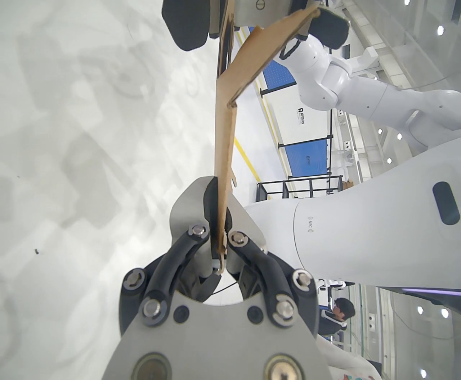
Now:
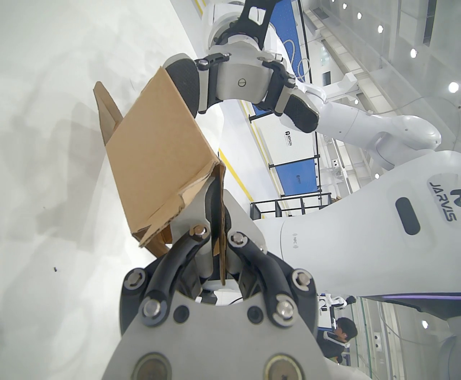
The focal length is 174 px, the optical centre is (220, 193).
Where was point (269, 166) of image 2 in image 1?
[278, 145]
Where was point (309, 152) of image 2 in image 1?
[322, 132]
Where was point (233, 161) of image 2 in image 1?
[242, 139]
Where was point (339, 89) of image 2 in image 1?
[359, 65]
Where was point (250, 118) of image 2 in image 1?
[261, 92]
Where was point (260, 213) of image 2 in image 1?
[267, 193]
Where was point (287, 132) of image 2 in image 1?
[300, 109]
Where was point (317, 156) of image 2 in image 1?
[330, 136]
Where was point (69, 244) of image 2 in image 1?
[55, 223]
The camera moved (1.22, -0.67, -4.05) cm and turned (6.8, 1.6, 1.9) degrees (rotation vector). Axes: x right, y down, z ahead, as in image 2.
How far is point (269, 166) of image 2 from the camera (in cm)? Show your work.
Same point in image 1: (278, 145)
Lens distortion: small
Corrected for the turn = (278, 145) rotated by (-6.8, -1.6, -1.9) degrees = (270, 165)
Shift in x = 270 - 269 = 1 px, too small to triangulate
Depth by eye: about 391.2 cm
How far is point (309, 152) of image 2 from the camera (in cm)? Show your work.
Same point in image 1: (322, 132)
Lens distortion: small
Corrected for the turn = (322, 132) rotated by (-6.8, -1.6, -1.9) degrees = (311, 152)
Shift in x = 311 - 309 = 2 px, too small to triangulate
Depth by eye: about 356.0 cm
